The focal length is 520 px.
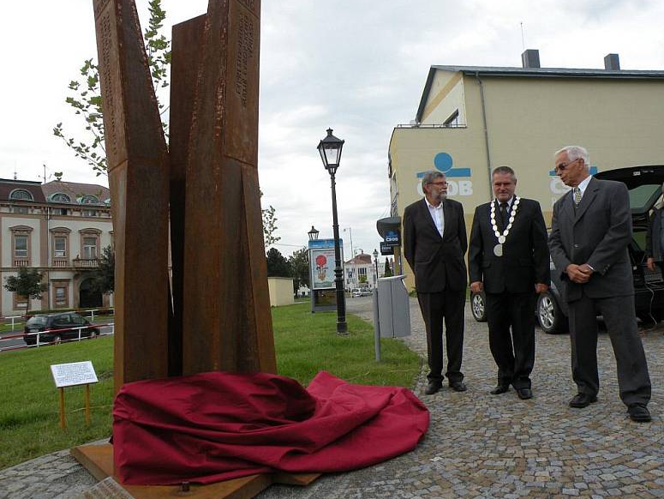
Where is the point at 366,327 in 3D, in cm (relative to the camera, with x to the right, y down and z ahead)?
(82, 185, 1240)

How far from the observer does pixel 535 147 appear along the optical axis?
30.5 meters

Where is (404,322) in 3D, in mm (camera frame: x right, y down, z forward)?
(962, 968, 6843)

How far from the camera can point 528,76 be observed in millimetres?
30535

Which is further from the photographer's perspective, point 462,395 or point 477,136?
point 477,136

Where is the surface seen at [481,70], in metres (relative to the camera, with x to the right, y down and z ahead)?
(8.67, -10.39, 29.99)

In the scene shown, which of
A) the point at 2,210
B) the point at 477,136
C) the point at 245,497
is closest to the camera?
the point at 245,497

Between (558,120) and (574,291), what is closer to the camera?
(574,291)

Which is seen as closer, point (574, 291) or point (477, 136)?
point (574, 291)

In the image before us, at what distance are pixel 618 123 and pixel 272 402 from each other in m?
34.4

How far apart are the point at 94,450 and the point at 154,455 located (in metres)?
1.02

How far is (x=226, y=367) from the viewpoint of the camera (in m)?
3.31

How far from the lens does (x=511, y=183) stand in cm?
469

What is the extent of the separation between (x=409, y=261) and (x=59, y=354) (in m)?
11.9

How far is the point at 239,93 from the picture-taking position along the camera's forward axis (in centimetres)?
348

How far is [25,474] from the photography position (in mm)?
3286

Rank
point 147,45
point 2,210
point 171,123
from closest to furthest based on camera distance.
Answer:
1. point 171,123
2. point 147,45
3. point 2,210

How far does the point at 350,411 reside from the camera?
3362mm

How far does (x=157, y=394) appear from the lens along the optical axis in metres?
2.87

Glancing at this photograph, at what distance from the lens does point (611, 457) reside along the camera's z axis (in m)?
2.85

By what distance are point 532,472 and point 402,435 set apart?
2.83 ft

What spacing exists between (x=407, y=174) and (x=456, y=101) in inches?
245

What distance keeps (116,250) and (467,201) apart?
27.5 metres
